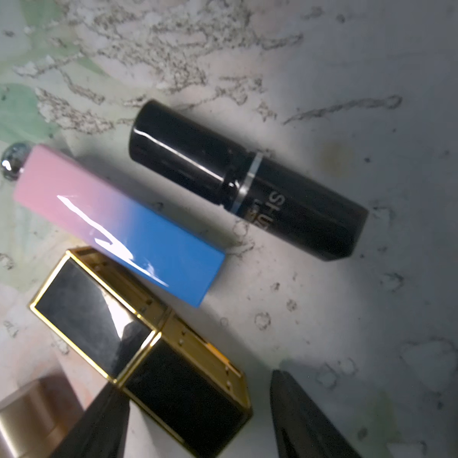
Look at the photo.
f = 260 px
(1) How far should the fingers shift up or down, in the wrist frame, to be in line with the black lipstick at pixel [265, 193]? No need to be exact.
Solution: Up 0.06 meters
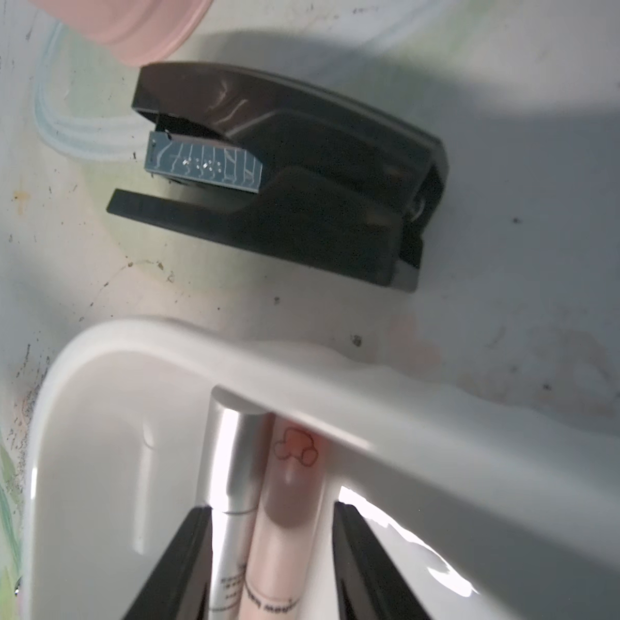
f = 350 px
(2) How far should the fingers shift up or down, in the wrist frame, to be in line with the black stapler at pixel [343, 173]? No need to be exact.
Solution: Up 0.08 meters
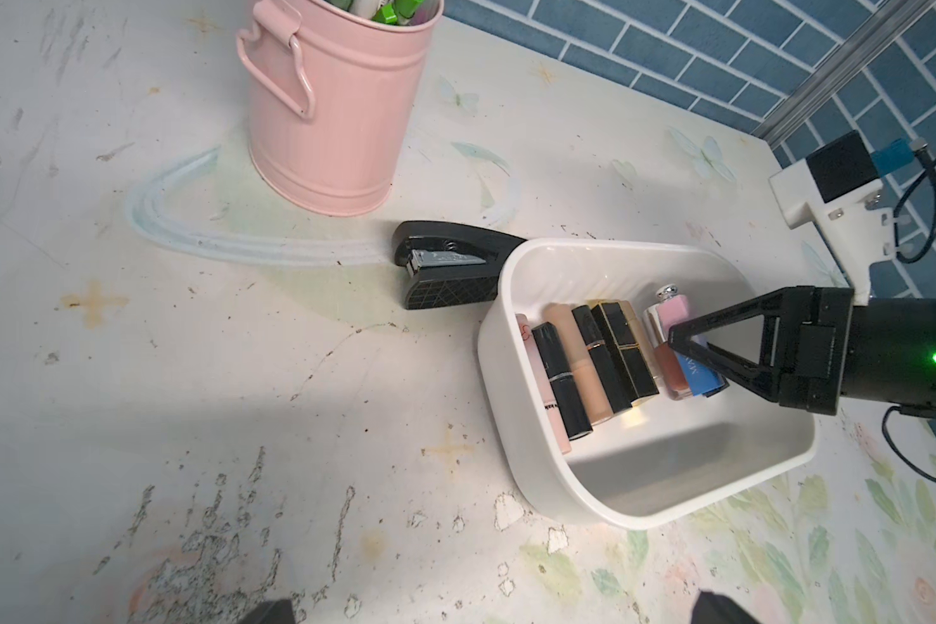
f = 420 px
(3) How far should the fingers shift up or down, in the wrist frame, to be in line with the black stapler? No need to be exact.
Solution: Up 0.02 meters
